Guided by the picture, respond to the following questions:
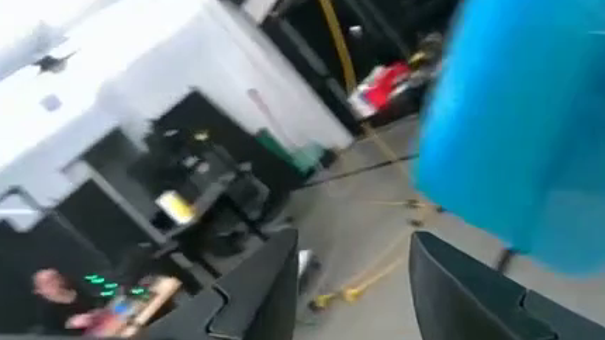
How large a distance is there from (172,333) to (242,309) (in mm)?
11

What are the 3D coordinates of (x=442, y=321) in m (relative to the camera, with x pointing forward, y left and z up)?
(0.084, -0.026, -0.028)

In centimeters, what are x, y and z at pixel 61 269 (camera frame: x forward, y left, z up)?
(116.8, 61.7, -25.4)

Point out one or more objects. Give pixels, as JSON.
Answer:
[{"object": "teal bowl", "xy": [573, 80]}]

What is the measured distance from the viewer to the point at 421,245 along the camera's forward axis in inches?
3.77

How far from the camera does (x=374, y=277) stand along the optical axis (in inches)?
106.65

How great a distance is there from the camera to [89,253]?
1178 millimetres

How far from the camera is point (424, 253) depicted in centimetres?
9.3

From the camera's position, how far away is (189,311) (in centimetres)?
6.6

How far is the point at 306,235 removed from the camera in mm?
4002

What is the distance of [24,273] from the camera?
3.784ft

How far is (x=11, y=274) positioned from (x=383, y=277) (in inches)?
77.15

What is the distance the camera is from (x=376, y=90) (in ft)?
8.234

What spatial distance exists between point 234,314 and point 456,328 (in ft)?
0.130

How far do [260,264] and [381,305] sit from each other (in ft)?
8.231
